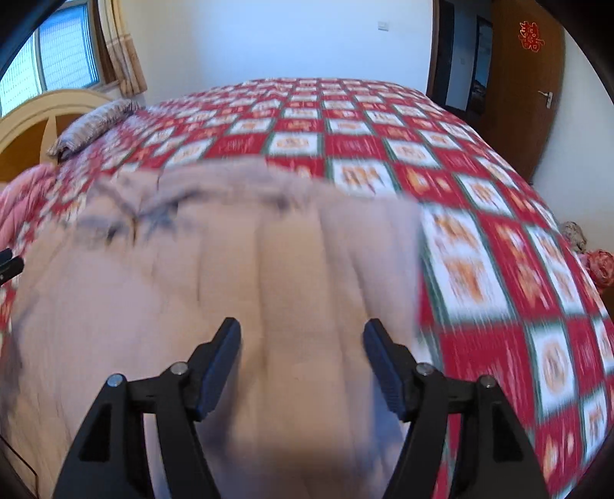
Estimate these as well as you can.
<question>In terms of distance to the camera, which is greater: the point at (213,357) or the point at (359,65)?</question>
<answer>the point at (359,65)</answer>
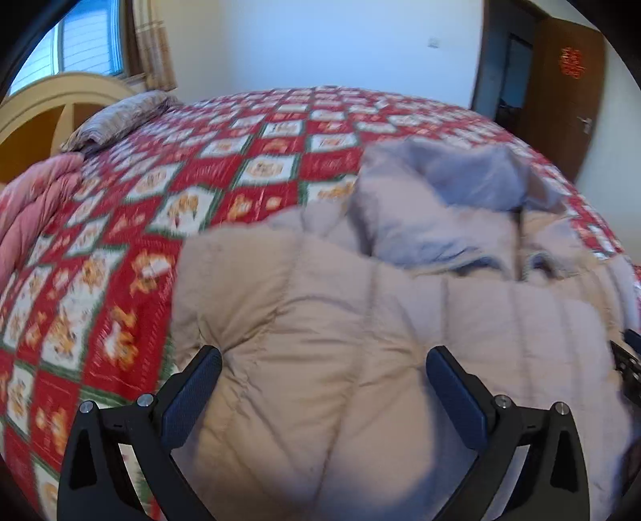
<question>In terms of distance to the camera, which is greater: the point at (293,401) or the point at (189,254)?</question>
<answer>the point at (189,254)</answer>
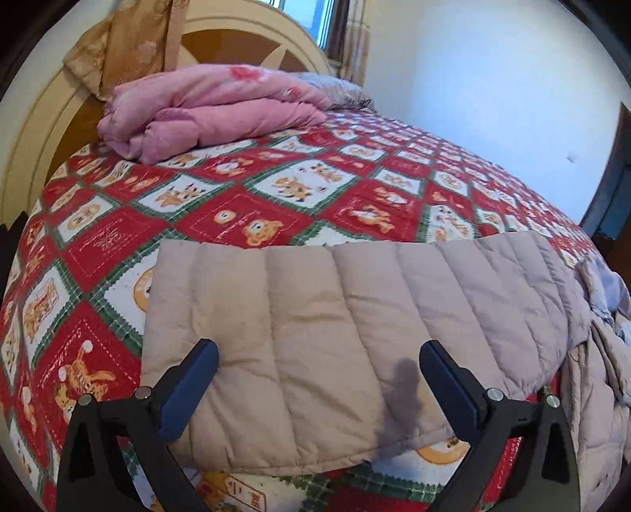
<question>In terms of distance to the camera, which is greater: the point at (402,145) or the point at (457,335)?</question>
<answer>the point at (402,145)</answer>
